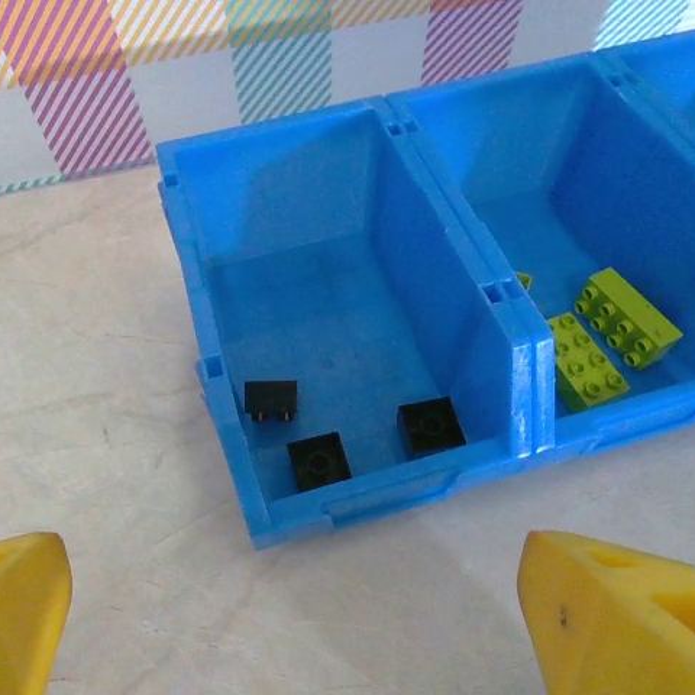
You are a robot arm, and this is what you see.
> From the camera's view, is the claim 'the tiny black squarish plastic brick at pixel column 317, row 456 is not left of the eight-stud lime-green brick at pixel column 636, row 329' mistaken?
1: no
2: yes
2: yes
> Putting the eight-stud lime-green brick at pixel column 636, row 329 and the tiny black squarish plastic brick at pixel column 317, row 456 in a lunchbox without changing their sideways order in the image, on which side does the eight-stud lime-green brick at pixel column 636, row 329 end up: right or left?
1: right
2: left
1: right
